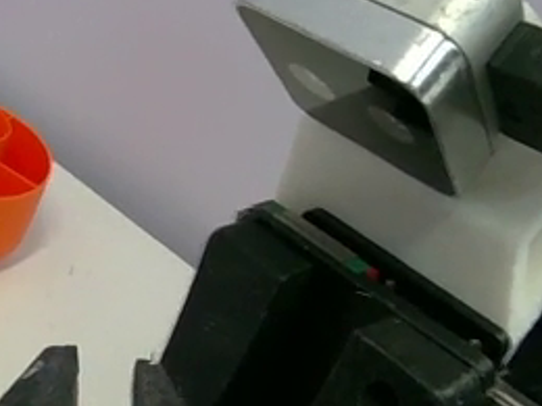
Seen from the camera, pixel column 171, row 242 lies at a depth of 89.2 cm.
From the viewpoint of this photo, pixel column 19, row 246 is 73.5 cm away.
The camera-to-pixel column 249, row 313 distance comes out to 15.6 cm.
